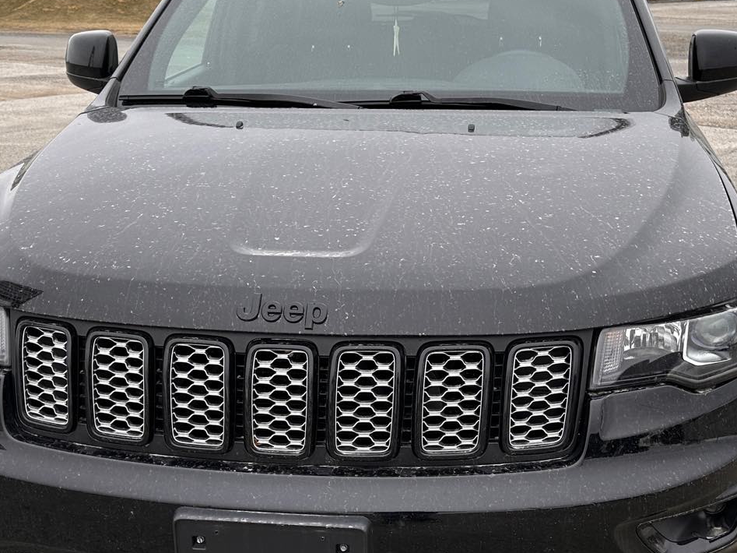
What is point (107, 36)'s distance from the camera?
149 inches

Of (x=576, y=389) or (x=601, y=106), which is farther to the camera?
(x=601, y=106)

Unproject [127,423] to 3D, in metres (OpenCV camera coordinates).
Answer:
(-0.45, 0.27, 2.03)

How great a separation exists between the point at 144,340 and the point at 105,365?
0.33 feet

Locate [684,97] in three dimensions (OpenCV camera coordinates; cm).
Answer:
(101, -57, 353)

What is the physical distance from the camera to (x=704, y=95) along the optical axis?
3652 mm

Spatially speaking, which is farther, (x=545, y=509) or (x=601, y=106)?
(x=601, y=106)

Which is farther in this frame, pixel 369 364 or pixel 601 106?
pixel 601 106

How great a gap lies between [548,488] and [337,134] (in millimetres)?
1186

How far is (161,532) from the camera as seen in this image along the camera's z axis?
6.40ft

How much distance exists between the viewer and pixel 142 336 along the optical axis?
200 centimetres

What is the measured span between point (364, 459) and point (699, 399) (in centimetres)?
63

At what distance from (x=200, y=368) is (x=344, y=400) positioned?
272 mm

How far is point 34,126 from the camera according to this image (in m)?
11.6

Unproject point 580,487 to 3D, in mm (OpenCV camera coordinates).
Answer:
(375, 375, 1926)

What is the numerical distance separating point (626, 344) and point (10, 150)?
8.83 m

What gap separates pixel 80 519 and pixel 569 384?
93cm

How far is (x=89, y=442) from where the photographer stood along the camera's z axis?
2066 mm

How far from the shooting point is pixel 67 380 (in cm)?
207

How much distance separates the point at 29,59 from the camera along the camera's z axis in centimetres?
2082

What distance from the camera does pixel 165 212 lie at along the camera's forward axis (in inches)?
89.5
